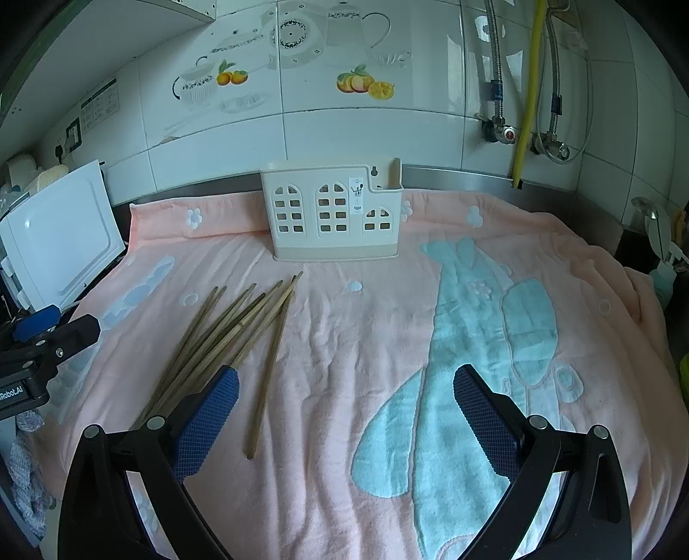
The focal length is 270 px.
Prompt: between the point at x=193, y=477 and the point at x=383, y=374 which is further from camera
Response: the point at x=383, y=374

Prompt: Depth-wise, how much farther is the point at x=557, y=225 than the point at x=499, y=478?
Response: about 10.2 inches

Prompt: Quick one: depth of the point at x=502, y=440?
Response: about 2.4 inches

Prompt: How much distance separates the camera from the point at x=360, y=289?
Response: about 13.3 inches

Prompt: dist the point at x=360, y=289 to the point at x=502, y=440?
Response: about 11.1 inches

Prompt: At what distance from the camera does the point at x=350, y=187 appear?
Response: about 12.8 inches

